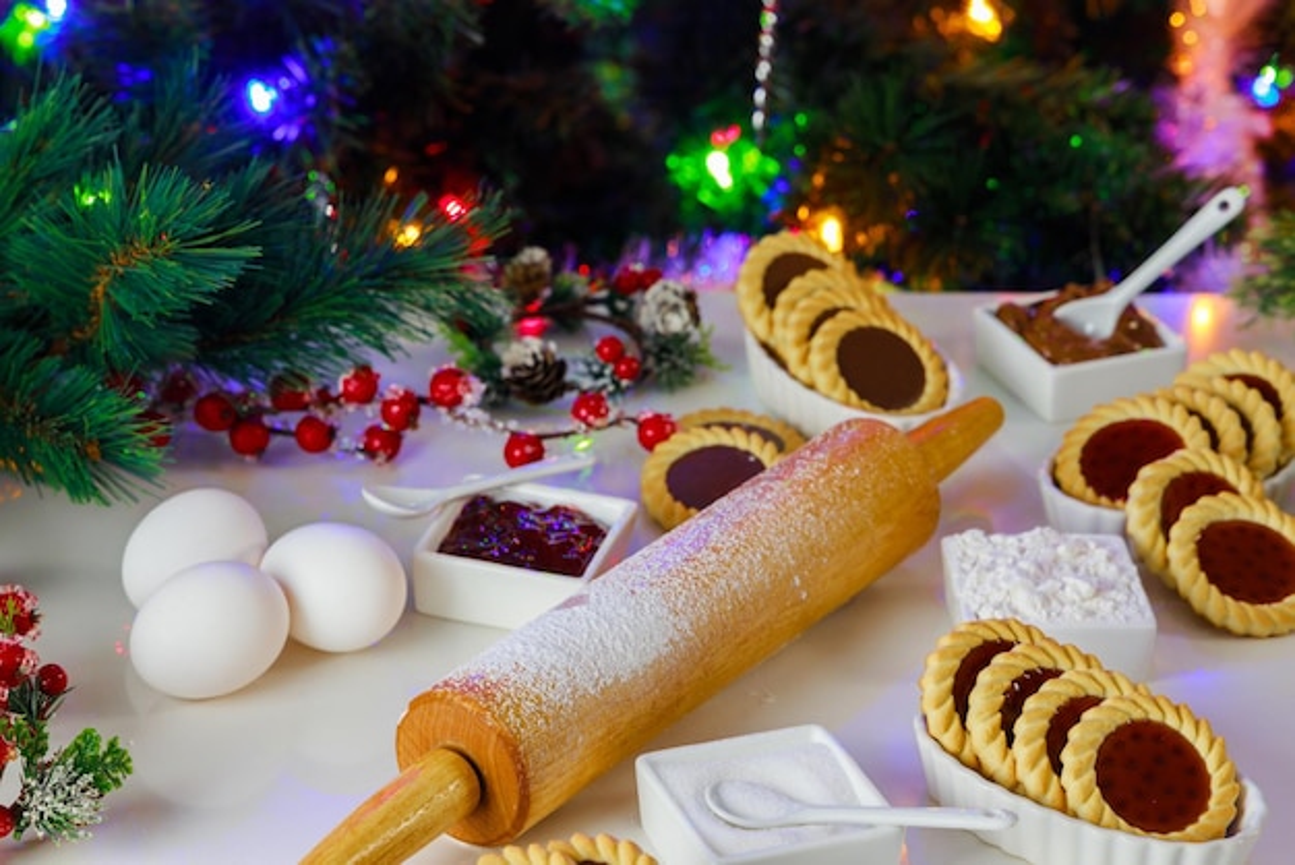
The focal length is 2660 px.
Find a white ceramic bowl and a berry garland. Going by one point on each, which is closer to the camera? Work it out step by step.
White ceramic bowl: at (507, 580), depth ≈ 94.8 cm
Berry garland: at (485, 375), depth ≈ 112.7 cm
Depths: 94.8 < 112.7
Answer: white ceramic bowl
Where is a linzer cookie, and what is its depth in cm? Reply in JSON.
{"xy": [1149, 770], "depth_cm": 83.6}
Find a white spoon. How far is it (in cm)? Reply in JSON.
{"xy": [799, 814], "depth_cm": 82.0}
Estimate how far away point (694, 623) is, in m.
0.90
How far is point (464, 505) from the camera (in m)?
0.99
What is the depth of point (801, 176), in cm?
133.6
